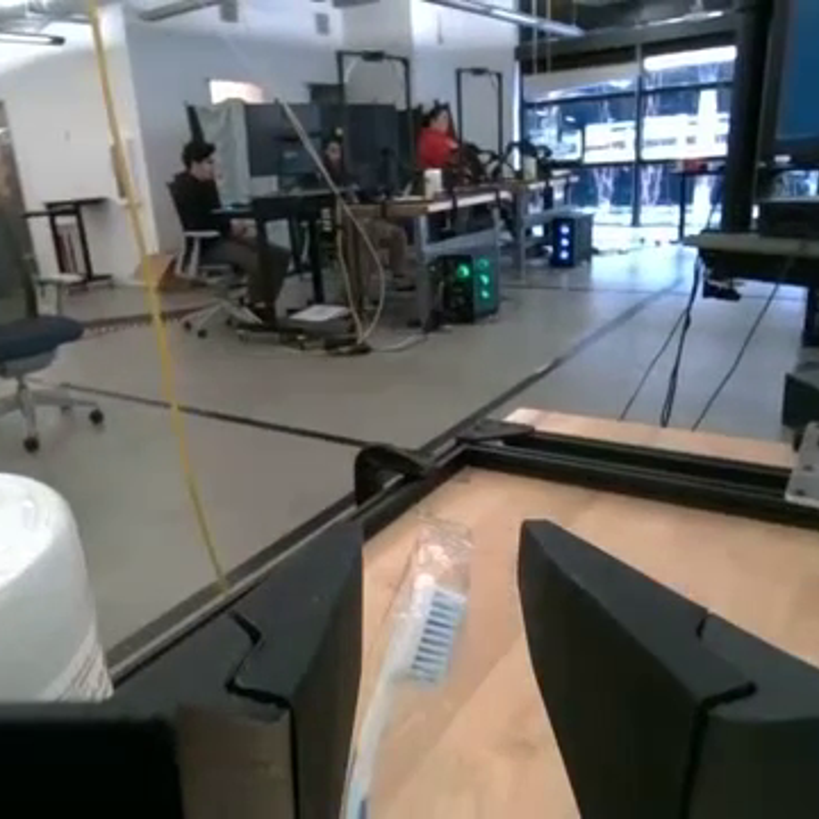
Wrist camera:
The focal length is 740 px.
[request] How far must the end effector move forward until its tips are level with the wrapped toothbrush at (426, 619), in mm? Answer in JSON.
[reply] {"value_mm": 81}
